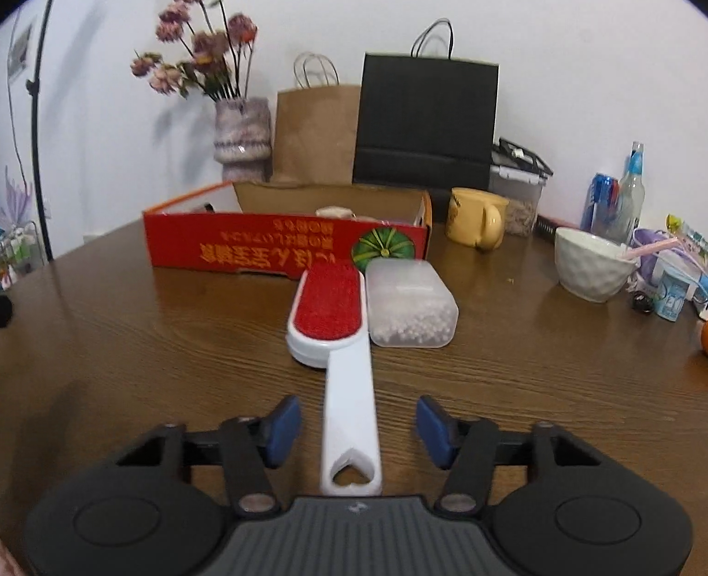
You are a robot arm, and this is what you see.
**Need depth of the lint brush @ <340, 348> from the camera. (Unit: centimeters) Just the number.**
21.3

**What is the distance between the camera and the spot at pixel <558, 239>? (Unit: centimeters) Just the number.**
37.5

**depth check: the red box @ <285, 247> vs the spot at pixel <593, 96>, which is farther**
spot at pixel <593, 96>

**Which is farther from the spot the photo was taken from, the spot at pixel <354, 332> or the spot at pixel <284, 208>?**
spot at pixel <284, 208>

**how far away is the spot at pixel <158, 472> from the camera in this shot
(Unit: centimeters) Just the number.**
5.7

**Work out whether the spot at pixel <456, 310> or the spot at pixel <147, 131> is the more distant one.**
spot at pixel <147, 131>

